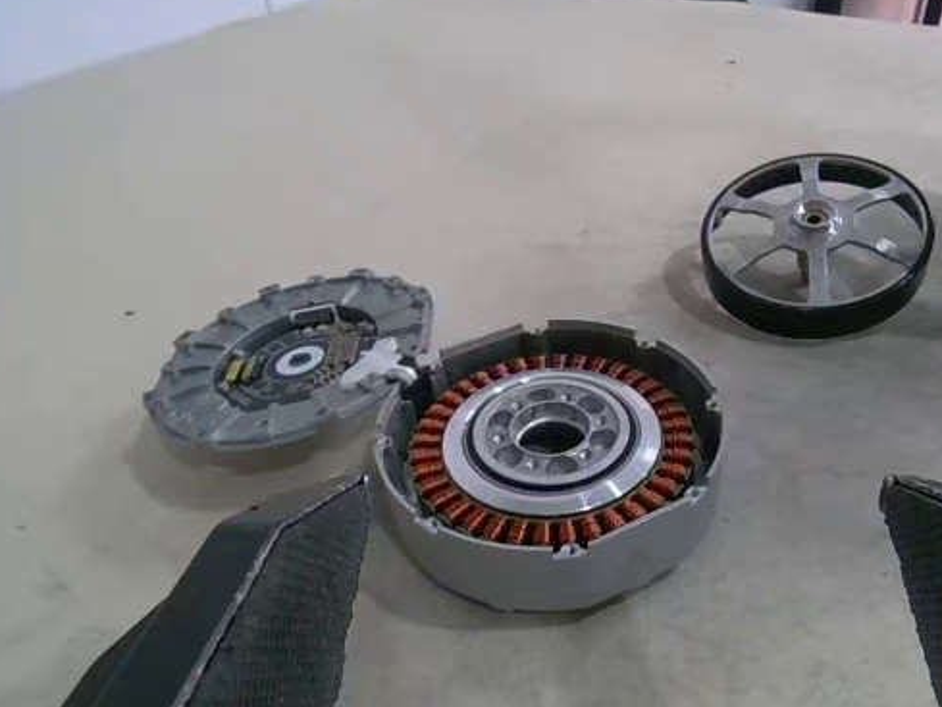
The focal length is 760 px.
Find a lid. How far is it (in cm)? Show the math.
Pixel: (293, 361)
Edge pixels: (158, 427), (427, 292)
Apparent span = √((427 − 158)² + (427 − 292)²) = 301 px
Actual span ≈ 9.0 cm
Depth = focal length × actual span / apparent span = 760 × 9.0 / 301 = 22.7 cm
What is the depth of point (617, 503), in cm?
18.6
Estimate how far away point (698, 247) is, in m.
0.318
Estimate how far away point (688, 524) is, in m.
0.183
